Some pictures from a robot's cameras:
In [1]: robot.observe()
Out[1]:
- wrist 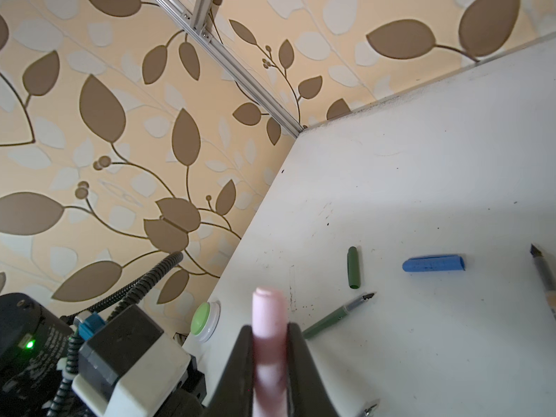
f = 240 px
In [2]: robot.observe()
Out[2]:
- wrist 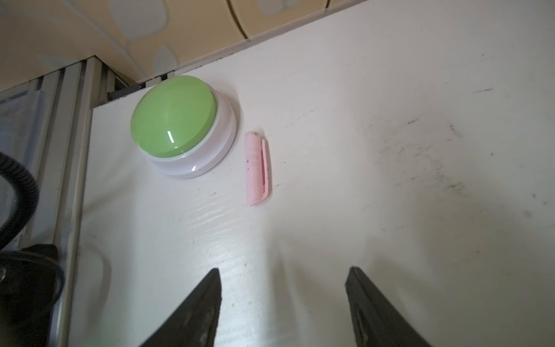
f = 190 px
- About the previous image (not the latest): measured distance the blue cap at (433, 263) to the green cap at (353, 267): 10.1 cm
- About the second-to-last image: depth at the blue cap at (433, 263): 26.6 cm
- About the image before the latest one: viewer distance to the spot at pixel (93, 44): 56.4 cm
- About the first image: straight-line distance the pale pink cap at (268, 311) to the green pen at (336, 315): 26.7 cm
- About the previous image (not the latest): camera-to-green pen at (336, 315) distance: 32.4 cm
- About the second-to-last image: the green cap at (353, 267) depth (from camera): 34.3 cm
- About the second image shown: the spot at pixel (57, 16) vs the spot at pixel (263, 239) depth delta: 6.5 cm
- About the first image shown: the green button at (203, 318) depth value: 56.5 cm
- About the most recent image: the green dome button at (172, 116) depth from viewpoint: 15.4 cm
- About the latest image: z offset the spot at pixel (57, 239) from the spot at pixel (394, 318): 9.8 cm
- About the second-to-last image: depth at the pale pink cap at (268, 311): 9.0 cm
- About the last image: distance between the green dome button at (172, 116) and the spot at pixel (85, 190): 11.9 cm
